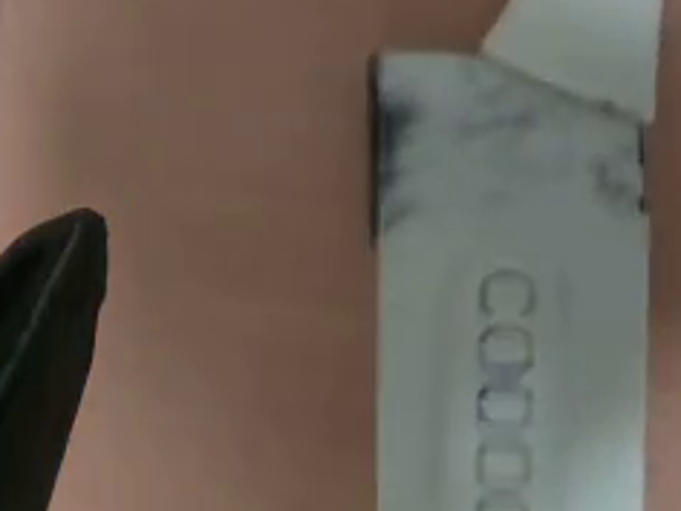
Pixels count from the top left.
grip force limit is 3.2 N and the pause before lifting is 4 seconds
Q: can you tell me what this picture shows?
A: a pale, scuffed object with raised lettering sits against a plain brownish surface, with a dark pointed tip coming in from the left.
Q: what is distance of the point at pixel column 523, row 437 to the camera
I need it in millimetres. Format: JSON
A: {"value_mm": 143}
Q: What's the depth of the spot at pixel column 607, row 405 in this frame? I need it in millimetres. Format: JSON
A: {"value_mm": 142}
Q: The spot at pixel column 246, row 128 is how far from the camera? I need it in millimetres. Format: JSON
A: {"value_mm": 160}
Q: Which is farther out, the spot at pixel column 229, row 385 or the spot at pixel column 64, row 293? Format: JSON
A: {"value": "spot at pixel column 229, row 385"}
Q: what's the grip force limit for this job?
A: the grip force limit is 3.2 N.
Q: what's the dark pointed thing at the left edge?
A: it looks like the tip of one of the gripper's fingers.
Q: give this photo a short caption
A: close-up from a robot gripper camera
